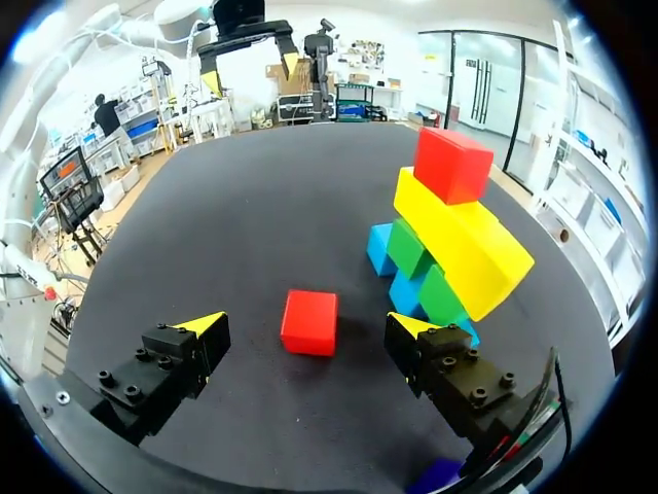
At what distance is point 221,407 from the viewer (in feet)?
0.312

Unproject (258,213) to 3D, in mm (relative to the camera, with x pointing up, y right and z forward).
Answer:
(30, -63, 236)

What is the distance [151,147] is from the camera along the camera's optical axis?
2.983 meters

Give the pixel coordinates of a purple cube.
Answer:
(436, 477)

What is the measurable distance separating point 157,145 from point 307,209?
4.316 m

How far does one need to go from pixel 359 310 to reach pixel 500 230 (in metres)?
0.106

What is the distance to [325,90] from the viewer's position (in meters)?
1.911

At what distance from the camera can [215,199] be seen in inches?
10.47

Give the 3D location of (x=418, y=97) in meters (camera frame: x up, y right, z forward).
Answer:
(3.198, 2.309, 3.680)

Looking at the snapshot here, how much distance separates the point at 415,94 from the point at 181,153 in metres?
5.053

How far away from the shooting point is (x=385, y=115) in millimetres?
3621

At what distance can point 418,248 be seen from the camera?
11.0 centimetres

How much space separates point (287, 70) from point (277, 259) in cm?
23.1

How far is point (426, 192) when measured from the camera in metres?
0.097

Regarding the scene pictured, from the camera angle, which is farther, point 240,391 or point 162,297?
point 162,297

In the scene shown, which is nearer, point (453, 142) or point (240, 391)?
point (453, 142)

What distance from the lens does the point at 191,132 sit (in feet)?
8.452
